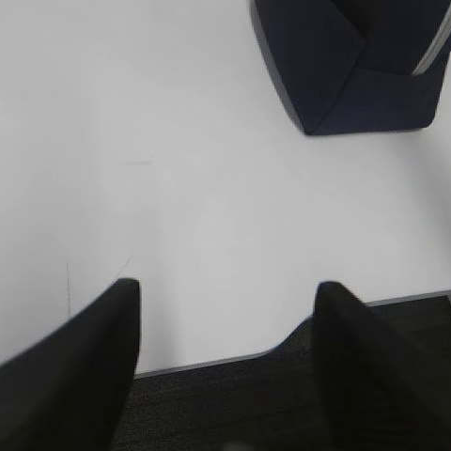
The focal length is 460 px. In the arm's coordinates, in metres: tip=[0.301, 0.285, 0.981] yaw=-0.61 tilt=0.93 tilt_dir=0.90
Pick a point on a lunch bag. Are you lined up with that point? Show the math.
Lunch bag: pixel (346, 66)
Going straight down, the gripper lands at: (200, 437)
Offset right in the picture ≈ 0.107 m
Offset up in the picture ≈ 0.269 m
Picture right, in the arm's axes = (cos(yaw), sin(yaw)) = (cos(-0.61), sin(-0.61)) = (0.820, -0.573)
Picture up, in the arm's axes = (-sin(yaw), cos(yaw)) = (0.573, 0.820)
Move = offset right × picture right + offset up × picture up = 0.107 × (0.820, -0.573) + 0.269 × (0.573, 0.820) = (0.242, 0.159) m
Goal = tip + move = (0.301, 0.285) + (0.242, 0.159) = (0.543, 0.444) m
Length of the move = √(0.242² + 0.159²) = 0.290 m
Lined up (within 0.02 m)? 0.290 ≥ 0.02, so no
